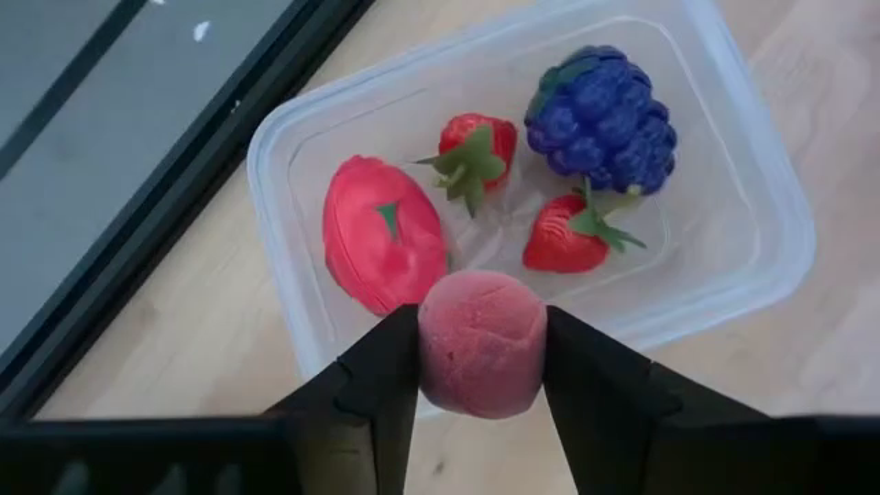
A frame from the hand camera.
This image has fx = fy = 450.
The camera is 7.9 in above the table.
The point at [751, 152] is 1.8 in above the table.
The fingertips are 3.5 in off the table.
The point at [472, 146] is 1.2 in above the table.
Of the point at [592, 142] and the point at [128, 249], the point at [592, 142] is higher.
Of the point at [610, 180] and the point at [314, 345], the point at [314, 345] is higher.
